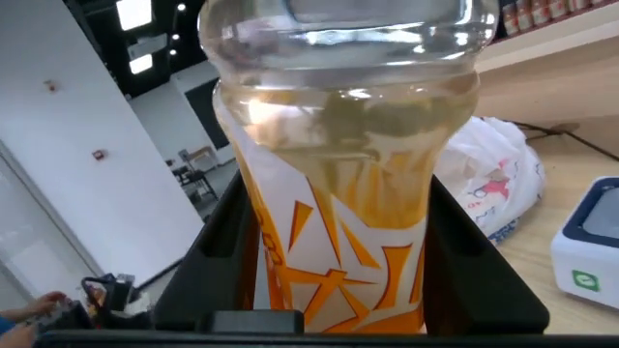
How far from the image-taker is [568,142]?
1.753 feet

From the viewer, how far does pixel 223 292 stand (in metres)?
0.071

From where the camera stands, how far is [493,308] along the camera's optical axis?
6.6 cm

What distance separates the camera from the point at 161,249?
3153 mm

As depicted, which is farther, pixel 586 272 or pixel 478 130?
pixel 478 130

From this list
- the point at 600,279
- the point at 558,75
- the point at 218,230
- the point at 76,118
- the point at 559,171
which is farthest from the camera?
the point at 76,118

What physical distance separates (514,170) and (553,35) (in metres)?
0.233

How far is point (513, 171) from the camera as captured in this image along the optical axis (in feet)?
1.581

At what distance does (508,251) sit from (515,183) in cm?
9.9

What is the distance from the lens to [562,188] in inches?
17.34

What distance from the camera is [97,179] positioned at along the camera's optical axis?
9.643ft

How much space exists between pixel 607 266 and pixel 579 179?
0.804ft

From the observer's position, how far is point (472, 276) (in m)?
0.074

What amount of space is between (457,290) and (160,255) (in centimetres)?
350.8

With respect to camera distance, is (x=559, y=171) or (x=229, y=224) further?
(x=559, y=171)

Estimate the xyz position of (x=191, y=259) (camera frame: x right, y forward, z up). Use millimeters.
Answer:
(-29, 79, -21)

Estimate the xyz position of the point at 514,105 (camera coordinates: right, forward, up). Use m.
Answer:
(0.452, 0.678, 0.153)

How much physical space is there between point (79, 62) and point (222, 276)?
11.676 ft

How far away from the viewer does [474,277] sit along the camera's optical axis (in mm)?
74

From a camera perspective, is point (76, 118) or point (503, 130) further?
point (76, 118)

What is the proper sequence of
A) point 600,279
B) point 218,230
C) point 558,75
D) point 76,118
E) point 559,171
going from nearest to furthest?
point 218,230 < point 600,279 < point 559,171 < point 558,75 < point 76,118

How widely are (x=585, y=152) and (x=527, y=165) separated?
0.142 metres

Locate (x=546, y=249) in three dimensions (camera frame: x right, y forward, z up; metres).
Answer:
(0.277, 0.359, -0.084)
